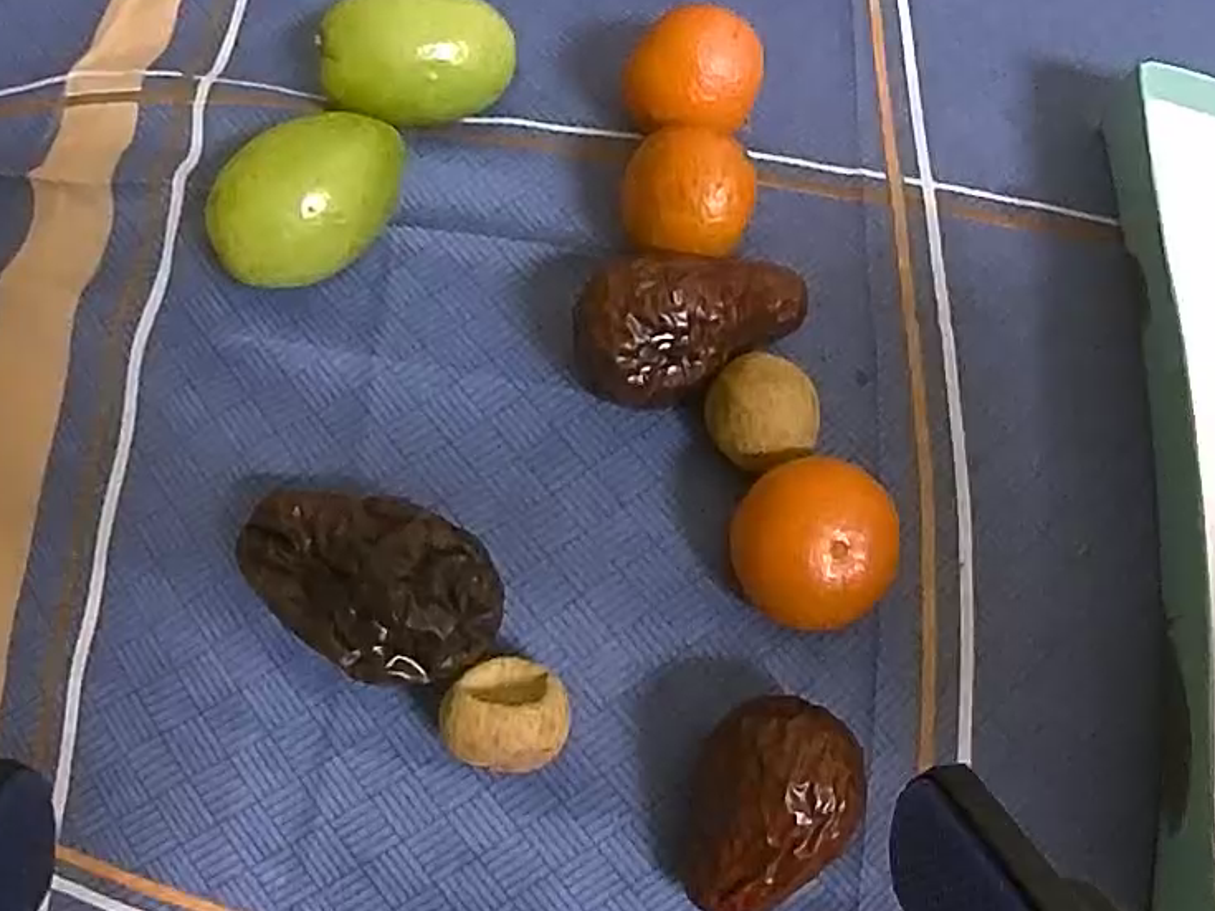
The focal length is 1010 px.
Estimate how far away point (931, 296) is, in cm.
23.3
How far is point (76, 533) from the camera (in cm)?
22.5
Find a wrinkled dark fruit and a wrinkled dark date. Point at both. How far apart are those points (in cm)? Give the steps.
Wrinkled dark fruit: at (389, 591), depth ≈ 19.0 cm
Wrinkled dark date: at (657, 323), depth ≈ 20.7 cm
Offset in the image plane ≈ 7.6 cm
Depth offset = 20.7 - 19.0 = 1.7 cm
Total distance = √(offset in the image plane² + depth offset²) = √(7.6² + 1.7²) = 7.8 cm
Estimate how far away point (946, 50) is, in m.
0.26
